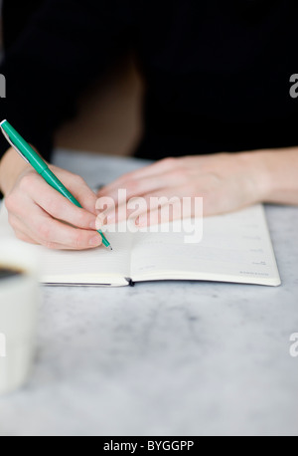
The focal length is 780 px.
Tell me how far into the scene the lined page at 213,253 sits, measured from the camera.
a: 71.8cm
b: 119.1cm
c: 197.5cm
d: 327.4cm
a: 71.8cm
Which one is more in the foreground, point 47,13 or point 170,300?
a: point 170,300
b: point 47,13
a: point 170,300
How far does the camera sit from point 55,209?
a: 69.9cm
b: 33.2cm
a: 69.9cm
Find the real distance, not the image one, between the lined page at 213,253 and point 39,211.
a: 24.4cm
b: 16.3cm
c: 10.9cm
b: 16.3cm
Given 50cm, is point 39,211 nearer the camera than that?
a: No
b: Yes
a: No
